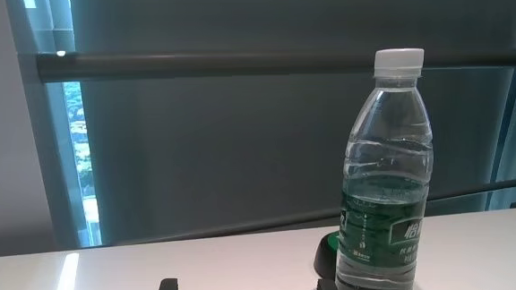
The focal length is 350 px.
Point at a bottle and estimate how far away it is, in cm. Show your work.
Location: (388, 165)
Edges: (343, 182), (426, 194)
Size in the image = √((426 − 343)² + (194 − 182)²) = 84 px
Real size ≈ 6.1 cm
Distance = focal length × real size ÷ size in the image = 350 × 6.1 ÷ 84 = 25.4 cm
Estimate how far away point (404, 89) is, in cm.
24.6
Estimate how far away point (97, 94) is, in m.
0.81
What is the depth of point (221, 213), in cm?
99.1
